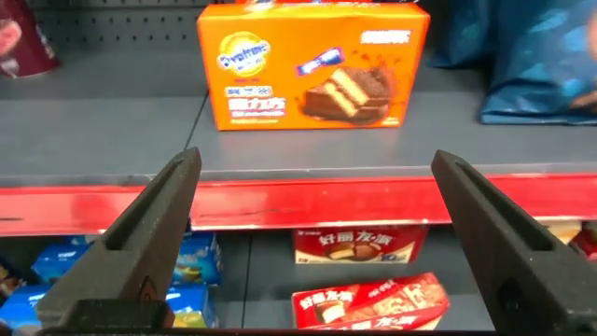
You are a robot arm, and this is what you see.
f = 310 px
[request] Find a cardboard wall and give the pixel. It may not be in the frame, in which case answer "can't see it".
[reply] can't see it
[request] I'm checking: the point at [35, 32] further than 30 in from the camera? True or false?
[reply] false
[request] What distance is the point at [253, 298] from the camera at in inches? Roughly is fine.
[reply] 24 in
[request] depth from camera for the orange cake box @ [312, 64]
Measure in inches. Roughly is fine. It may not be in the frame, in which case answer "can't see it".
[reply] 10 in
